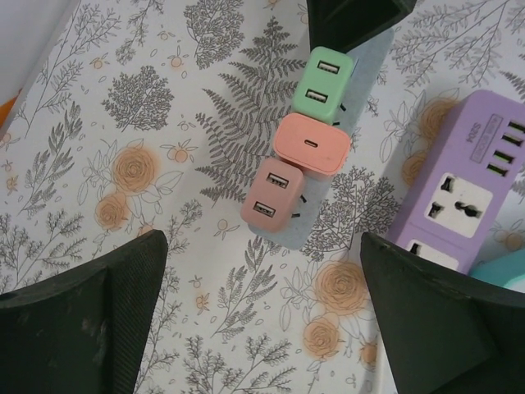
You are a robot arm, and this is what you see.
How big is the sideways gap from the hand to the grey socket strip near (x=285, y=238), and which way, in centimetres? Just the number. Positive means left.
-1.7
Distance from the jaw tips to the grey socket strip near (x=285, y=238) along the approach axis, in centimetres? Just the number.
4.3
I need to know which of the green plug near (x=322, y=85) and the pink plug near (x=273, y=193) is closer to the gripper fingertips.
pink plug
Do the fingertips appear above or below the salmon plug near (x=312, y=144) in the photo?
below
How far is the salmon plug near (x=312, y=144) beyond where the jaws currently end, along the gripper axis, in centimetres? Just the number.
6.4
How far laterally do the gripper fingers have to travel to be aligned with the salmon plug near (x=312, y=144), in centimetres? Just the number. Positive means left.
-2.9
